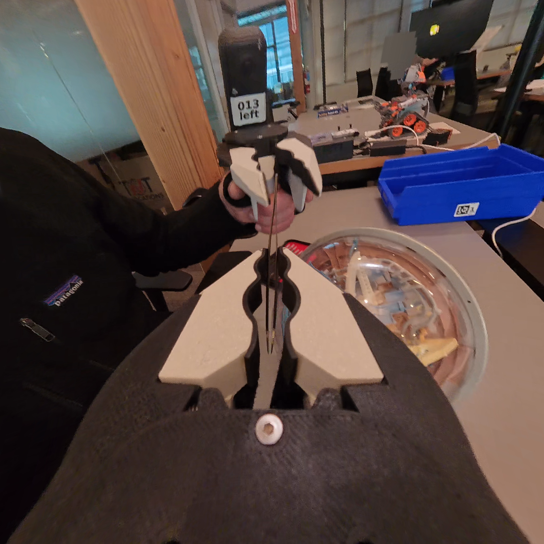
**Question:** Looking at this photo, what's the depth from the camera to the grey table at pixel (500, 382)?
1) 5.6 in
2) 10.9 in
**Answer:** 2) 10.9 in

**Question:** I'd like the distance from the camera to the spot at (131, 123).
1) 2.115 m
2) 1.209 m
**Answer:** 1) 2.115 m

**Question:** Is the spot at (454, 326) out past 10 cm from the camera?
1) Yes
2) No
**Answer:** 1) Yes

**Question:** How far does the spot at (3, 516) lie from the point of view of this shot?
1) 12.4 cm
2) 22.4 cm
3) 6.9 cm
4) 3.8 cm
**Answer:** 2) 22.4 cm

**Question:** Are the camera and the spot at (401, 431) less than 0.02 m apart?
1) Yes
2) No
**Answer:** 2) No

